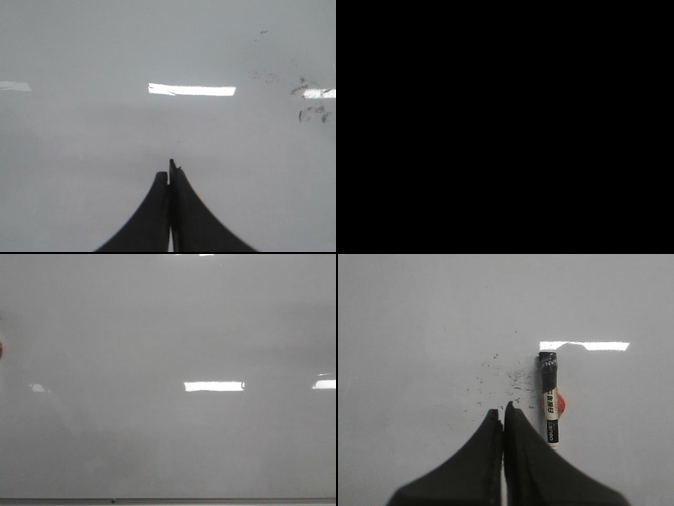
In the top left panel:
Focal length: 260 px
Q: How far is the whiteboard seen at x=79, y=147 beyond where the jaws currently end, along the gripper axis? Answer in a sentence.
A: The axial distance from the jaws to the whiteboard seen at x=79, y=147 is 20.7 centimeters.
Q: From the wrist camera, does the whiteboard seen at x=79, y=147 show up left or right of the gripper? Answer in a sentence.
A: In the photo, the whiteboard seen at x=79, y=147 is found to the left of the gripper.
